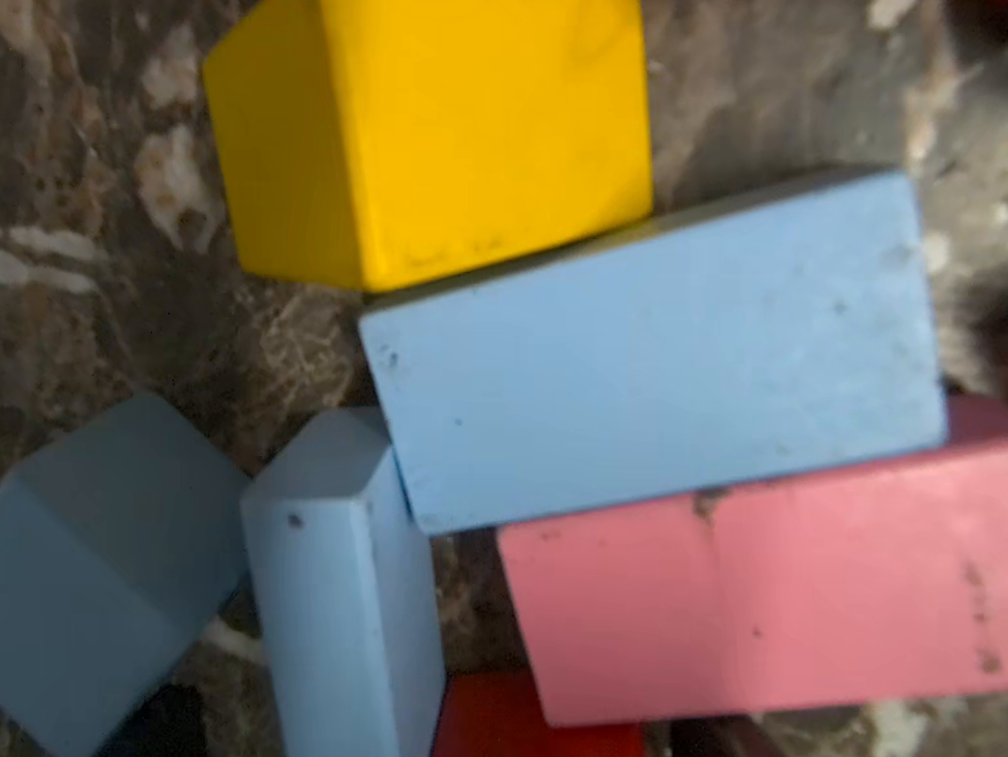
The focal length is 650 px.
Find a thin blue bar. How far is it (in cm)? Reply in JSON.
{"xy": [347, 632], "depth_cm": 7.2}
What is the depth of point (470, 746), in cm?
8.8
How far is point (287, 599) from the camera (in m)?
0.073
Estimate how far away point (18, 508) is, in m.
0.077
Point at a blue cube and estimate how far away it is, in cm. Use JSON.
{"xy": [86, 574], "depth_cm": 7.7}
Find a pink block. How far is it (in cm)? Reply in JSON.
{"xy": [792, 593], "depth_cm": 7.4}
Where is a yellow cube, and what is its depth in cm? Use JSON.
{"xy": [429, 109], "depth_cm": 6.3}
